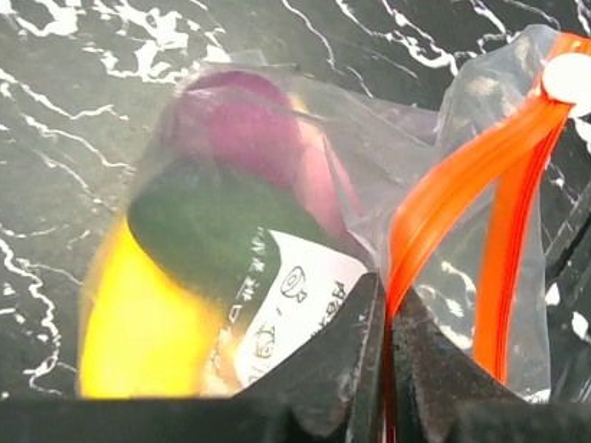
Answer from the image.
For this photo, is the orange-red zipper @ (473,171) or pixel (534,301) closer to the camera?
orange-red zipper @ (473,171)
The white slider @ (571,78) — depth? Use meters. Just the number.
0.152
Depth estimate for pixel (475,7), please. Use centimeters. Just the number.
40.9
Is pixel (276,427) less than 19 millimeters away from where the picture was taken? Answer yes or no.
No
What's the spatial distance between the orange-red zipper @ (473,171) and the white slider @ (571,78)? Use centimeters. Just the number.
4.6
